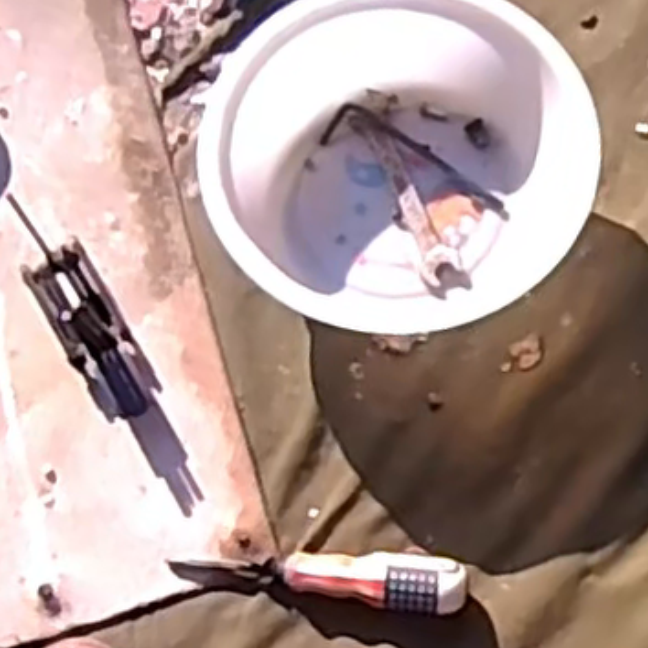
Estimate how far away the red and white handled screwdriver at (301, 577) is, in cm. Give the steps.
Edges: (171, 559), (470, 589)
Physical size across the line of sight ≈ 19.3 cm
Size in the image = √((470 - 171)² + (589 - 559)²) = 301 px
Focal length ≈ 1170 px
Depth = focal length × physical size / size in the image = 1170 × 19.3 / 301 = 75.0 cm
